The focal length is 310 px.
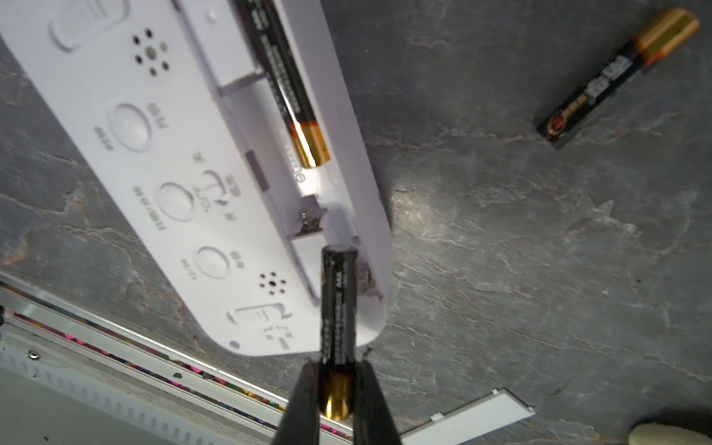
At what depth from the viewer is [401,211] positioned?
139 millimetres

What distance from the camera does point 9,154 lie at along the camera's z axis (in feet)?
0.485

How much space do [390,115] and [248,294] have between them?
8.0 cm

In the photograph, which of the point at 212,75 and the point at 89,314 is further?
the point at 89,314

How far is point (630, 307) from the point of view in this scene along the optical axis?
0.151 meters

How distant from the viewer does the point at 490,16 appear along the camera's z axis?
100 millimetres

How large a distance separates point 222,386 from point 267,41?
241 millimetres

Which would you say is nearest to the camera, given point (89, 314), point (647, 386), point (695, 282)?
point (695, 282)

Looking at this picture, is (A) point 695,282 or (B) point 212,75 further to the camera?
(A) point 695,282

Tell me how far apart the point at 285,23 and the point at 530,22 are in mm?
79

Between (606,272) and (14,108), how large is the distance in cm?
27.8

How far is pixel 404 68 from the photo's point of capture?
11.0cm

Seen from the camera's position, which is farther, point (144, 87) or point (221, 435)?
point (221, 435)

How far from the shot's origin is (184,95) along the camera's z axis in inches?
2.95

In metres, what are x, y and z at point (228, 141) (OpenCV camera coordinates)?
(-0.034, -0.020, 0.080)

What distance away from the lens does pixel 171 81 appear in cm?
7.3

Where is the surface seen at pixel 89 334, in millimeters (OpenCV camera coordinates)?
(-201, 78, 224)

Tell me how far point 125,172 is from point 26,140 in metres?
0.112

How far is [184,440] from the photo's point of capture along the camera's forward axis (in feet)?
0.920

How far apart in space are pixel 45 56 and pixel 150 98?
2.9 cm

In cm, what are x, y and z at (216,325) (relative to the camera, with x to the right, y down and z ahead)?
(-5.4, 3.7, 11.9)

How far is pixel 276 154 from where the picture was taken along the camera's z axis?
0.091 m

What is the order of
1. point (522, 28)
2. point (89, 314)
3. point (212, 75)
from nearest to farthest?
point (212, 75) < point (522, 28) < point (89, 314)
